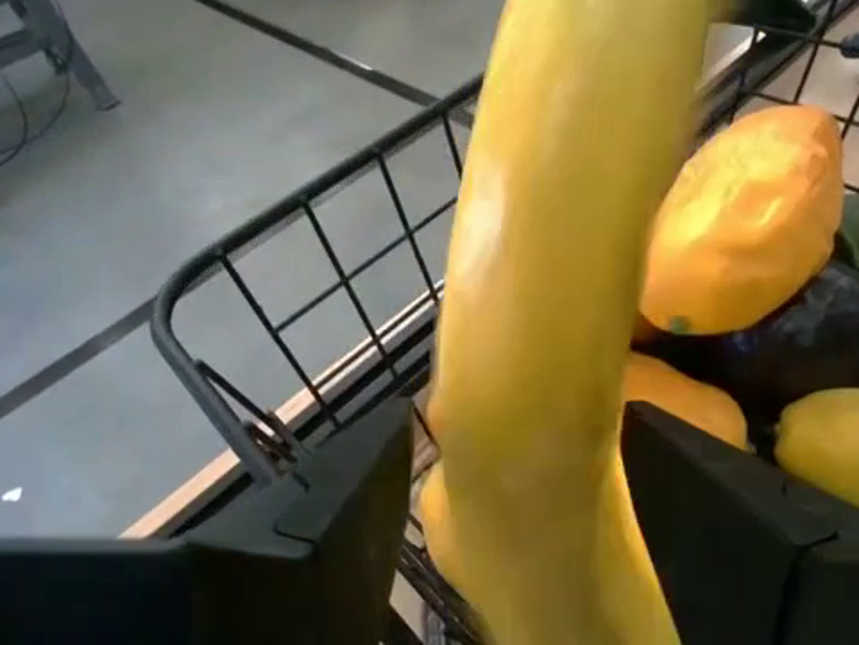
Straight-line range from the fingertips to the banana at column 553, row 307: 31 millimeters.
